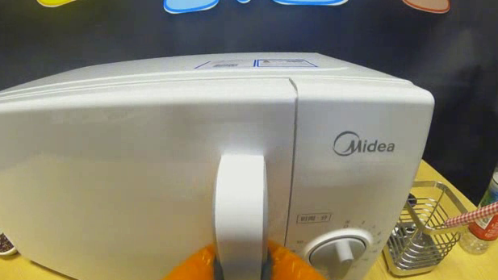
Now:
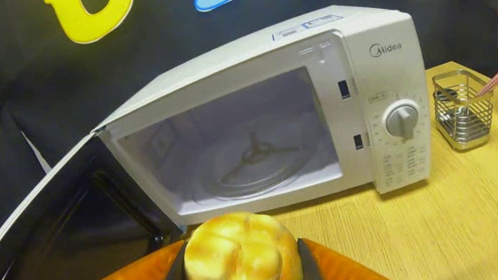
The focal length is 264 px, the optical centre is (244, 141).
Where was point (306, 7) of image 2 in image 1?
[285, 45]
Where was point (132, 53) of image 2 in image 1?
[77, 34]
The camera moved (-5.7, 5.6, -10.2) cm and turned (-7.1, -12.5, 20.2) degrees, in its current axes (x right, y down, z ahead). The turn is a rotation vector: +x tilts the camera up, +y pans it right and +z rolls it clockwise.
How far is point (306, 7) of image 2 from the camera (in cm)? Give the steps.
Match in image 1: (285, 45)
Lens distortion: too large to triangulate
Estimated depth ≈ 50.4 cm
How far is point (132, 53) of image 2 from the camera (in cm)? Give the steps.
Match in image 1: (77, 34)
Lens distortion: too large to triangulate
Estimated depth ≈ 59.8 cm
